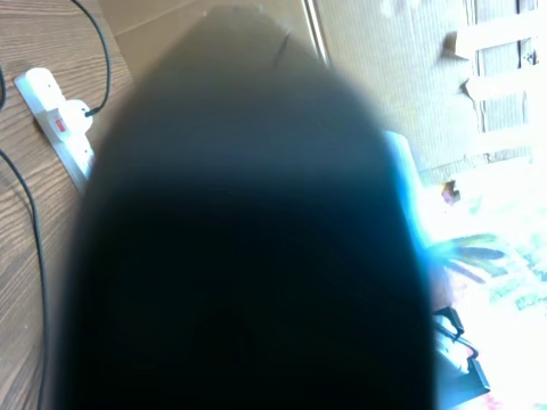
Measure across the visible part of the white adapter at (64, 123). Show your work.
Real size: about 6.8 cm
Opposite edges: (46, 135), (87, 110)
Size in the image = sqrt((87 - 46)^2 + (135 - 110)^2) = 48 px
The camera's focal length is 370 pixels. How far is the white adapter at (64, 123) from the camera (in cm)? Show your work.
Depth = focal length * real size / size in the image = 370 * 6.8 / 48 = 52.4 cm
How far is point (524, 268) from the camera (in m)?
1.062
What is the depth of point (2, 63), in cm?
49.7
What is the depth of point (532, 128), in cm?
87.1
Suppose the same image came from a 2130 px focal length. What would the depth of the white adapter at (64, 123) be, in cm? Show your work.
Depth = focal length * real size / size in the image = 2130 * 6.8 / 48 = 301.8 cm
